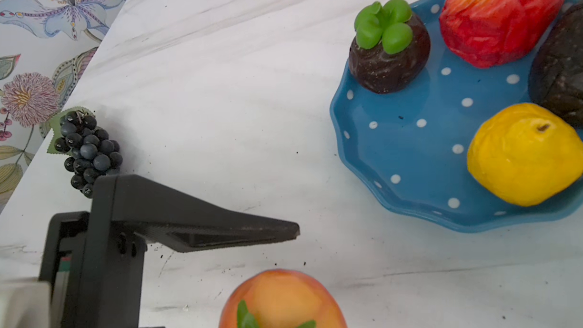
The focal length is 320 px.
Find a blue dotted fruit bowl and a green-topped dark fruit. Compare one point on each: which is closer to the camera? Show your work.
Blue dotted fruit bowl: at (404, 133), depth ≈ 26.4 cm
Green-topped dark fruit: at (391, 44), depth ≈ 23.4 cm
Depths: 23.4 < 26.4
Answer: green-topped dark fruit
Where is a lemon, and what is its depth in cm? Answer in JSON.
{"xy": [528, 151], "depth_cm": 17.7}
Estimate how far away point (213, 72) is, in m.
0.411
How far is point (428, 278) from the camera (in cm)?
23.0
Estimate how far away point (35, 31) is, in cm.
53.6
